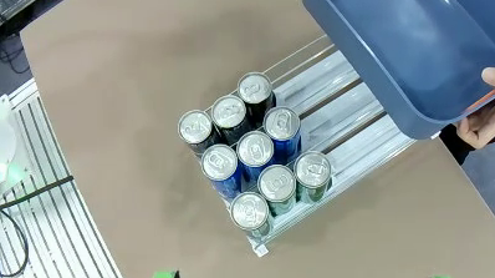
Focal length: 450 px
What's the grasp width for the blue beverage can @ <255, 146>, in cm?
4.6 cm or so.
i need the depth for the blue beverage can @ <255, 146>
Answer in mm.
Maybe 619 mm.
